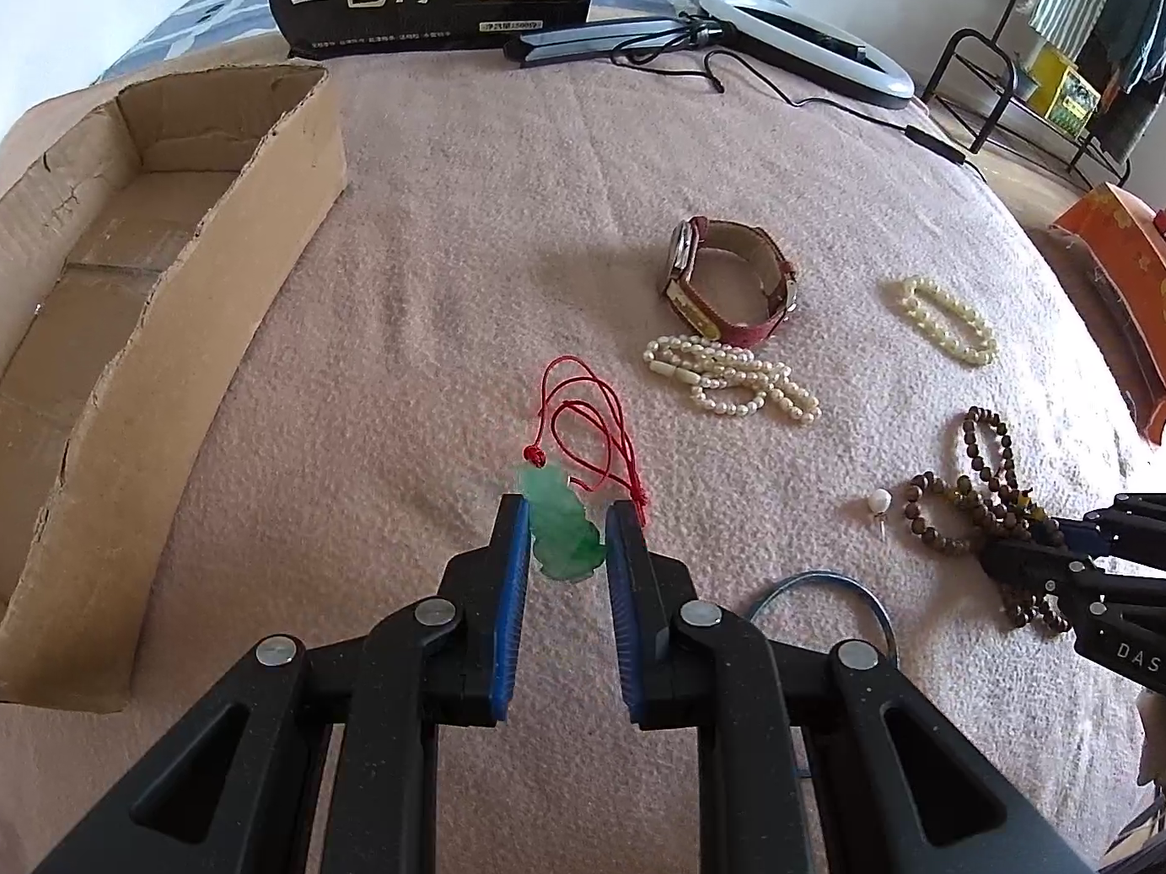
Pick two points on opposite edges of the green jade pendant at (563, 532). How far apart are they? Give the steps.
True size ≈ 2.8 cm
Edge pixels: (546, 465), (576, 581)
Size in the image = √((576 - 546)² + (581 - 465)²) = 120 px
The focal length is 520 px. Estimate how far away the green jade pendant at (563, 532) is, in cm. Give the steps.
Distance = focal length × true size / size in the image = 520 × 2.8 / 120 = 12.1 cm
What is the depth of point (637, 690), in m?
0.063
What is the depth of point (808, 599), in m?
0.146
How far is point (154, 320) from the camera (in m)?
0.106
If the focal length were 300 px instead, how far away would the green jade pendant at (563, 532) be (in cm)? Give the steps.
Distance = focal length × true size / size in the image = 300 × 2.8 / 120 = 7.0 cm
